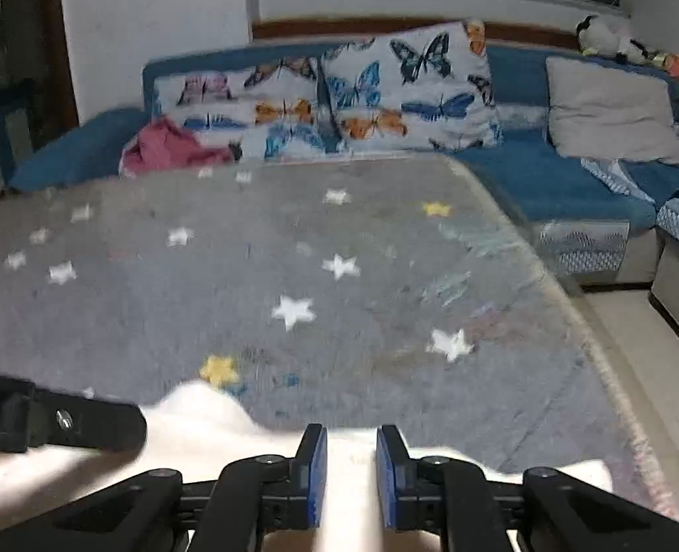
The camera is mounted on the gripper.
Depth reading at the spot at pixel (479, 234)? 0.37 m
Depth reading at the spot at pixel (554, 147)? 1.73 m
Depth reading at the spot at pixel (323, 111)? 1.70 m
